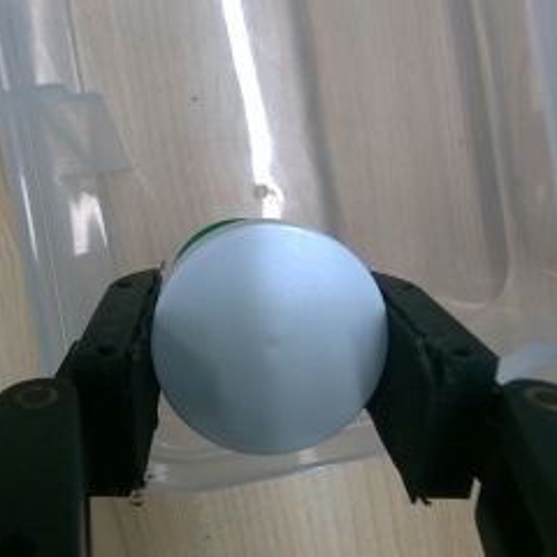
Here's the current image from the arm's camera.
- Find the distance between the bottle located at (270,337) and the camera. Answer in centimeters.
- 8.4 cm
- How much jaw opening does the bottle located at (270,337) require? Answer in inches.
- 1.6 in
